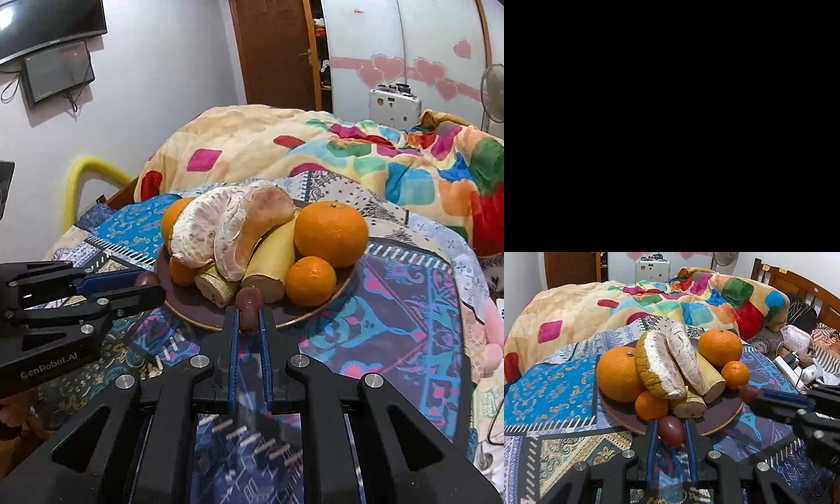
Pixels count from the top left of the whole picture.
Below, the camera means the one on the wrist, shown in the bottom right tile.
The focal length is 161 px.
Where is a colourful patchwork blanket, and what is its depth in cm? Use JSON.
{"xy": [698, 301], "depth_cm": 59.5}
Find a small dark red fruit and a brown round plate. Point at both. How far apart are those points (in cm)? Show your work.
Small dark red fruit: pixel (672, 433), depth ≈ 10.9 cm
Brown round plate: pixel (719, 424), depth ≈ 15.3 cm
Gap across the image ≈ 4.9 cm
Depth gap = 15.3 - 10.9 = 4.4 cm
Total distance = √(gap across the image² + depth gap²) = √(4.9² + 4.4²) = 6.6 cm
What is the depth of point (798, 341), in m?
0.677
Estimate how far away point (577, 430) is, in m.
0.155
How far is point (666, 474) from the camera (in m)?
0.133
